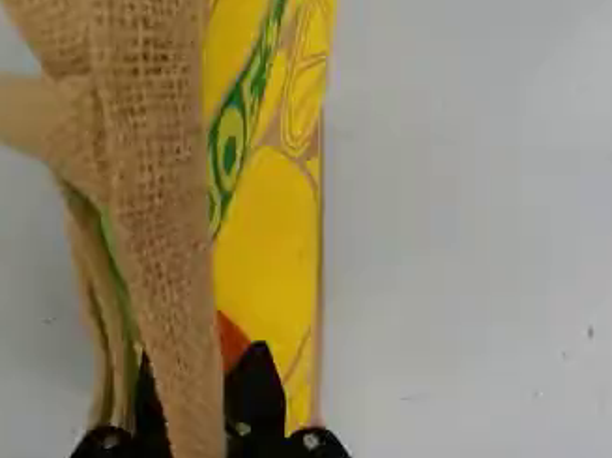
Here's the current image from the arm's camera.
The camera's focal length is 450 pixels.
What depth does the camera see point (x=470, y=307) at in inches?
20.6 inches
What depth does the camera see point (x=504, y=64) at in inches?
17.6 inches
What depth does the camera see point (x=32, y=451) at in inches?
18.7 inches
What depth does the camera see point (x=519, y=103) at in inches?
18.2 inches
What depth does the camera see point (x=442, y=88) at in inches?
17.4 inches
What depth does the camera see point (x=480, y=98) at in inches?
17.8 inches
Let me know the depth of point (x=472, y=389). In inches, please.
22.1 inches
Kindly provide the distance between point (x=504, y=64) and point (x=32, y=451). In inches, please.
25.5 inches
